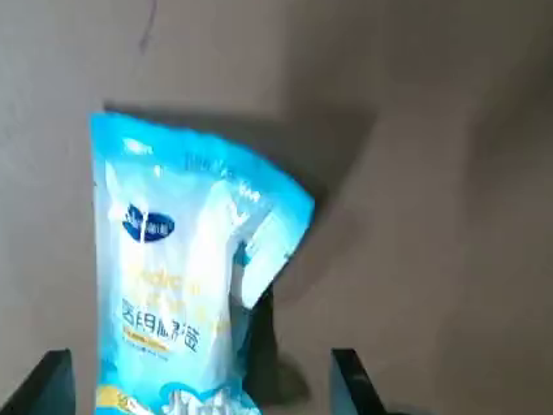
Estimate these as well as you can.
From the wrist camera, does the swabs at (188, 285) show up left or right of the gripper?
left
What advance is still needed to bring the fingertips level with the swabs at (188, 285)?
55 millimetres
